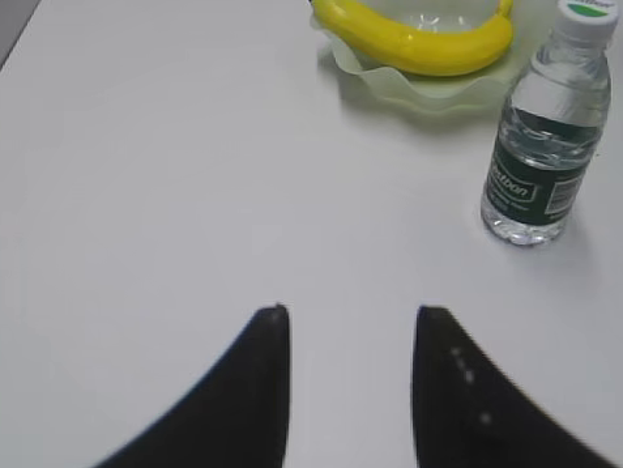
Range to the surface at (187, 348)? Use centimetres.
Roughly 39.9 cm.
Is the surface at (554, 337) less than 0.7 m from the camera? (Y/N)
Y.
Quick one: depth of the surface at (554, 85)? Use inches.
Roughly 13.4 in.
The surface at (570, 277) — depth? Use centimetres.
Roughly 42.0 cm.
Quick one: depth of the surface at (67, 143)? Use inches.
Roughly 20.3 in.
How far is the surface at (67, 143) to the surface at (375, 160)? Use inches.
Roughly 9.6 in.
